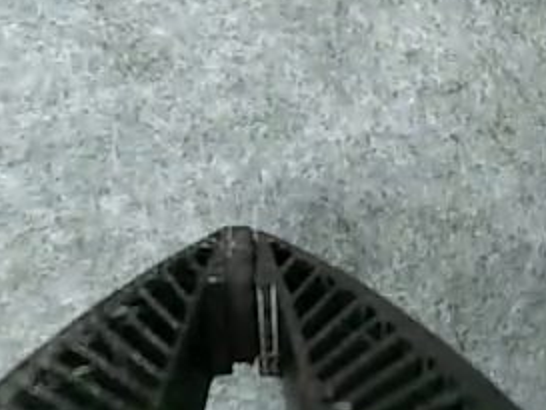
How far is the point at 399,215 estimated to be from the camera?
151mm

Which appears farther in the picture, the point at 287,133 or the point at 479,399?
the point at 287,133

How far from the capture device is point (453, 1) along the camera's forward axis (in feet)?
0.513

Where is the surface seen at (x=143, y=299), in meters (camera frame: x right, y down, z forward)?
(-0.016, 0.011, 0.111)

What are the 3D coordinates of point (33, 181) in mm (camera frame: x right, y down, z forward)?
(-39, -4, 151)

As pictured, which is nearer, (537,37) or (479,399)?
(479,399)

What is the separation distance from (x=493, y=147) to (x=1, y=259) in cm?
8.3

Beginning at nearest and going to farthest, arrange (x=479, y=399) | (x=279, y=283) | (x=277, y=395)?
1. (x=479, y=399)
2. (x=279, y=283)
3. (x=277, y=395)

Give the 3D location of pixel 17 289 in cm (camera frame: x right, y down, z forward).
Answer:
(-4.1, 1.3, 14.9)

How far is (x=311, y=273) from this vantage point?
0.119 m

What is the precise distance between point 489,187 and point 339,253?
27 millimetres

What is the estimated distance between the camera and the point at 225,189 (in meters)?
0.151

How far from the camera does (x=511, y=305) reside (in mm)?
148

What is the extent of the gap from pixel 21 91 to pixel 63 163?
15 millimetres

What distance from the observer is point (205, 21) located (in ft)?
0.512

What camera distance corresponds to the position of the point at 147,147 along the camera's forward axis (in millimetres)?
152

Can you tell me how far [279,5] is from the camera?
156 millimetres

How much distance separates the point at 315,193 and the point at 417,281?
22mm

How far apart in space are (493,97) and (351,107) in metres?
0.024

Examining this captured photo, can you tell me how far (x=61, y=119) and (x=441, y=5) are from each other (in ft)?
0.224

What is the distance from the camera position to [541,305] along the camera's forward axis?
0.486 ft

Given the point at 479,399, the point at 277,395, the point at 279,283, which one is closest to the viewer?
the point at 479,399
